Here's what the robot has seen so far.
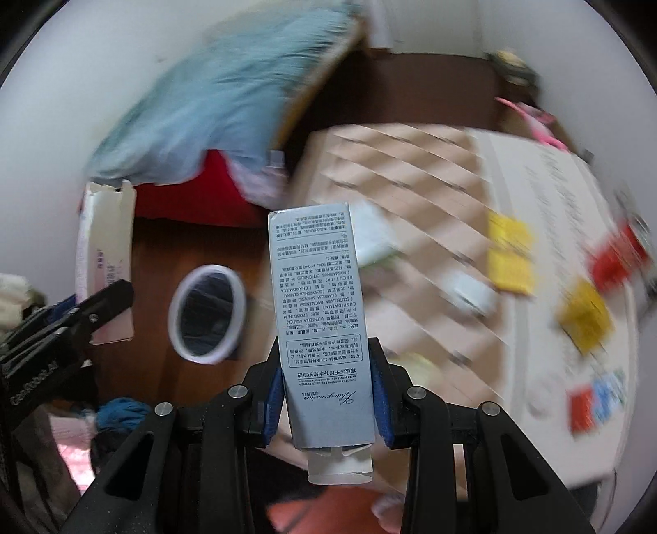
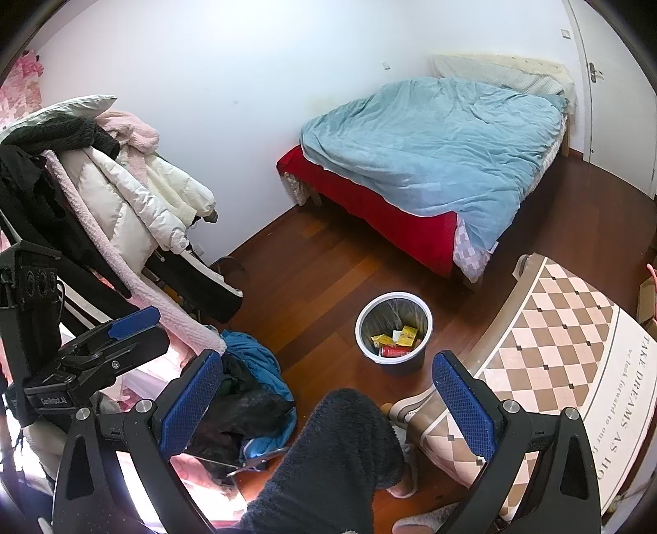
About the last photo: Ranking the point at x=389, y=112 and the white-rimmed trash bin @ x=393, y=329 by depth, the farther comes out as the point at x=389, y=112.
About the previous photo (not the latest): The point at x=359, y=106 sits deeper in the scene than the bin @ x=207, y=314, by 54.5 cm.
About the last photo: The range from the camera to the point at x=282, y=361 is 115.2 cm.
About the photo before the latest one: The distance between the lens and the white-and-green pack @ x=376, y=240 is 24.9 cm.
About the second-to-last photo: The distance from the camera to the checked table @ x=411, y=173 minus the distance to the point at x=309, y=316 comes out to 25.4 cm.
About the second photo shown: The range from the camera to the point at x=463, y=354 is 86.1 cm.
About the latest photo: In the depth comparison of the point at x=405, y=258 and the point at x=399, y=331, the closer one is the point at x=399, y=331.
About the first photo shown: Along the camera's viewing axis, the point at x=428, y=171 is 34.5 cm out.
